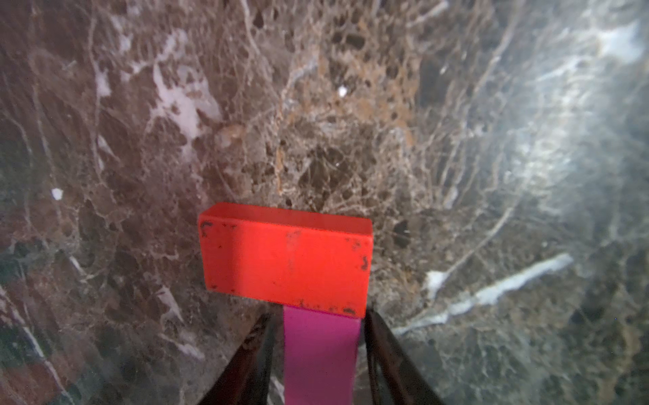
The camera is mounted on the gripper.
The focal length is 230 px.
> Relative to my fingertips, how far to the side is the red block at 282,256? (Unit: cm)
Roughly 1.2 cm to the left for the red block at 282,256.
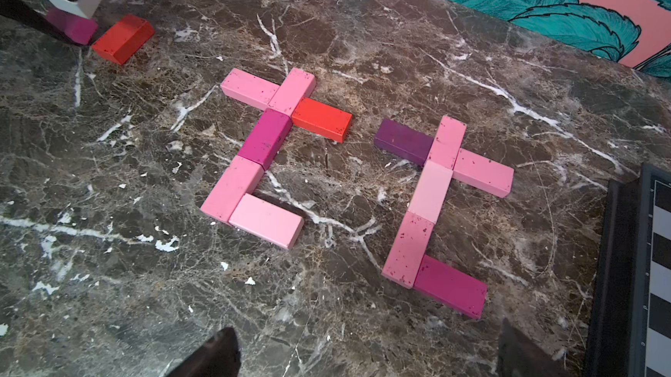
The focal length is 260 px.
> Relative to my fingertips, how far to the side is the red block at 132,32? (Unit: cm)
Roughly 28.3 cm to the left for the red block at 132,32.
